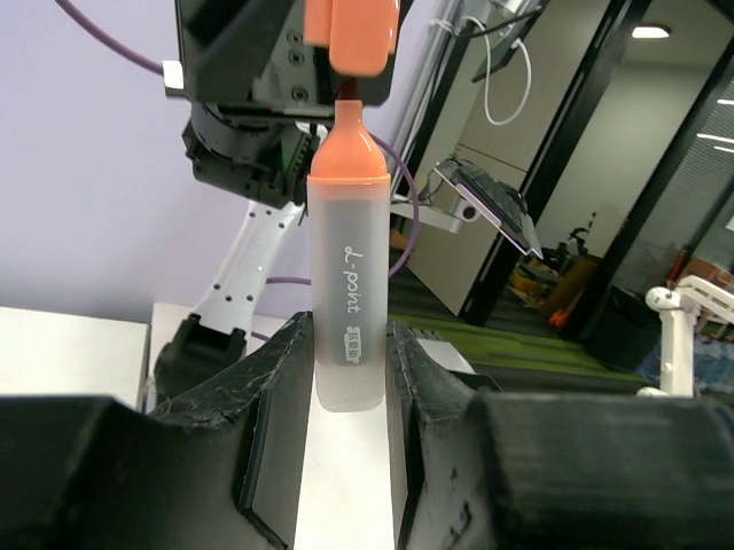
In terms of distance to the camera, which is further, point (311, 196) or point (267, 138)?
point (267, 138)

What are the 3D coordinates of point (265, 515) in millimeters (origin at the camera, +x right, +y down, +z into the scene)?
(-19, 44, 83)

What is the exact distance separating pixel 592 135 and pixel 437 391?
153.43 inches

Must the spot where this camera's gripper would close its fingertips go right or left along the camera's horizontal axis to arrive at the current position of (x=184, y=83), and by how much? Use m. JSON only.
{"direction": "left", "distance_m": 0.060}

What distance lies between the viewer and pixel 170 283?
2.331ft

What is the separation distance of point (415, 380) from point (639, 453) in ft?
0.204

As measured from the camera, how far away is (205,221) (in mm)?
687

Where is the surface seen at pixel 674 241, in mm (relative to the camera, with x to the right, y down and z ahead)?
(2533, -312, 3668)

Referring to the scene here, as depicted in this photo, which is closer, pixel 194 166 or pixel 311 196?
pixel 311 196

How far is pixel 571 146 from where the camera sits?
9.841 ft

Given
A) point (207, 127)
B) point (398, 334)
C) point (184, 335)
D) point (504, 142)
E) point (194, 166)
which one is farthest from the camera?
point (504, 142)

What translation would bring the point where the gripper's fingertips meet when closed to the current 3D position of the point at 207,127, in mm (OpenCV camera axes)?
(-85, -102, 104)

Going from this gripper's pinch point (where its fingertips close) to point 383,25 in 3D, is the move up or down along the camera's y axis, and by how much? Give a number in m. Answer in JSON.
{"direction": "up", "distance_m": 0.077}

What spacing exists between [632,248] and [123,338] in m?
3.915

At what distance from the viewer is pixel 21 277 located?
2.062 ft

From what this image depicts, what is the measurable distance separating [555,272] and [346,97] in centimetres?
456.7

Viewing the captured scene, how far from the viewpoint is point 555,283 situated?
14.179ft

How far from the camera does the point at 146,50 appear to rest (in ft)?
1.844

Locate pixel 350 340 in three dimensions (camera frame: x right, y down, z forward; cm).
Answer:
(-0.5, 1.9, 13.8)

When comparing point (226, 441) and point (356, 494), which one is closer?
point (226, 441)

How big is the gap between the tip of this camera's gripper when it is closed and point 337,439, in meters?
0.492

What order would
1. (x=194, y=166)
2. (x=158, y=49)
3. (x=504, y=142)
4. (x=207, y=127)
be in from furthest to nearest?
(x=504, y=142) > (x=158, y=49) > (x=194, y=166) > (x=207, y=127)

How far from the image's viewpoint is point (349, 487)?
0.531m

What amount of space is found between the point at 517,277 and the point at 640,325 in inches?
48.54

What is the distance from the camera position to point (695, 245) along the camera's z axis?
3.712 m

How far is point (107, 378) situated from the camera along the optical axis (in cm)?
55.0

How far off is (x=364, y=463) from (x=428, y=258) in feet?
10.616
